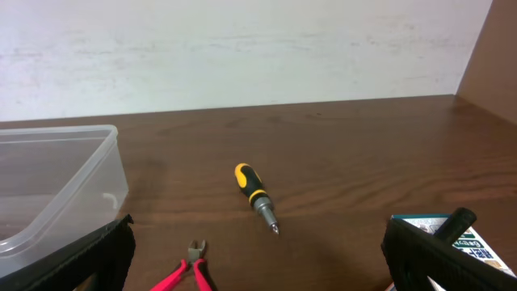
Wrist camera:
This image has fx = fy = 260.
need to line the fingers up with the screwdriver at pixel <248, 179>, which way, left or right? Return JSON.
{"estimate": "left"}
How far does the arm still need to advance before the fingertips are even with the screwdriver at pixel <248, 179>? Report lengths in cm. Return JSON.
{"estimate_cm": 22.8}
